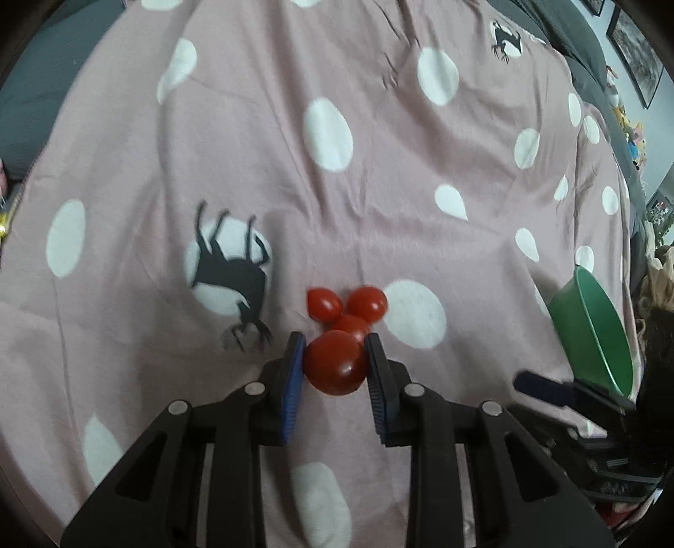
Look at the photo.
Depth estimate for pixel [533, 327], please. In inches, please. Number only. 8.9
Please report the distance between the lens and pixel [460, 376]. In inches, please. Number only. 7.6
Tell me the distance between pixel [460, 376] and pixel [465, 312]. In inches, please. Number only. 2.9
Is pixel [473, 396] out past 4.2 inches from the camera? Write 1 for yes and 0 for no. 1
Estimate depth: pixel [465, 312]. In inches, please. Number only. 9.5
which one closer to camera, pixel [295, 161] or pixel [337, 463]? pixel [337, 463]
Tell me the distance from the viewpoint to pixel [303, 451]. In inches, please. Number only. 4.3
